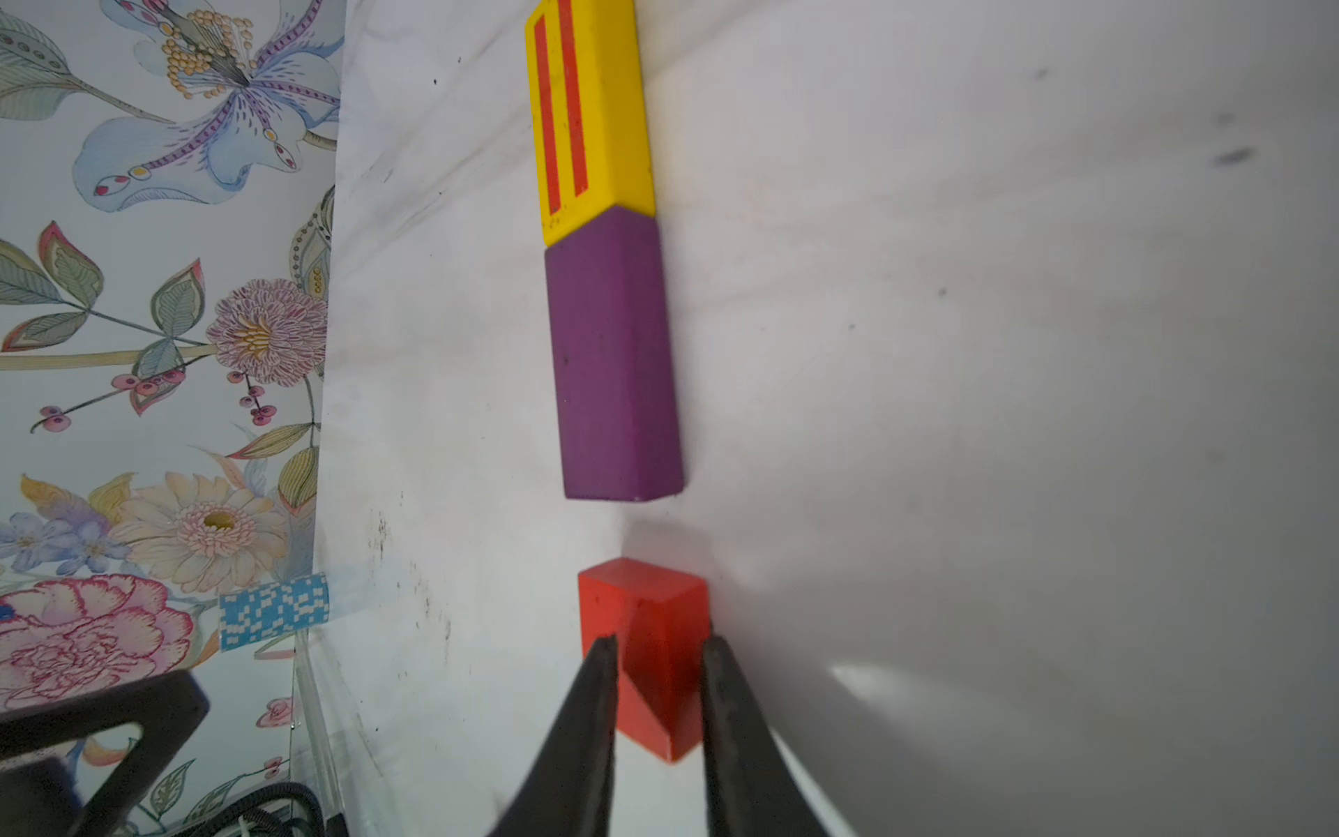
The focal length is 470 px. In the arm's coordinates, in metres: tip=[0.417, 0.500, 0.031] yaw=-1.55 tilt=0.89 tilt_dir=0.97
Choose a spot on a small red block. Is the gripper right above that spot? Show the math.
Small red block: at (651, 617)
Where the gripper would land: (656, 668)
Offset right in the picture ≈ 0.002 m
Offset up in the picture ≈ 0.011 m
Picture right, in the arm's axes = (cos(yaw), sin(yaw)) = (cos(-1.55), sin(-1.55)) = (0.021, -1.000)
Picture up, in the arm's axes = (-sin(yaw), cos(yaw)) = (1.000, 0.021)
Move = offset right · picture right + offset up · picture up = 0.002 · (0.021, -1.000) + 0.011 · (1.000, 0.021) = (0.011, -0.002) m
Target = tip + move = (0.417, 0.500) + (0.011, -0.002) = (0.428, 0.498) m
Distance to move = √(0.011² + (-0.002)²) = 0.011 m
Lined up (within 0.02 m)? 0.011 < 0.02, so yes
